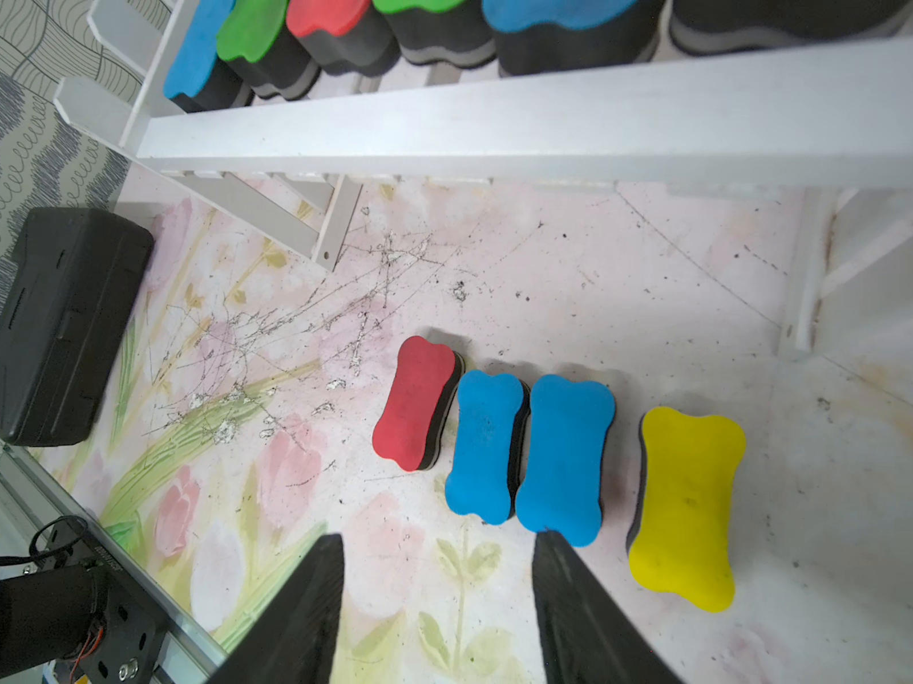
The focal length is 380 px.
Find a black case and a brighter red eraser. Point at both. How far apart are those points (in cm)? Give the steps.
Black case: at (34, 381), depth ≈ 36.9 cm
Brighter red eraser: at (429, 366), depth ≈ 22.8 cm
Gap in the image plane ≈ 38.3 cm
Depth gap = 36.9 - 22.8 = 14.1 cm
Total distance = √(gap in the image plane² + depth gap²) = √(38.3² + 14.1²) = 40.8 cm
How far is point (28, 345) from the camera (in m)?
0.384
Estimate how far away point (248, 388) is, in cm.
32.1
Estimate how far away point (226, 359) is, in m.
0.341
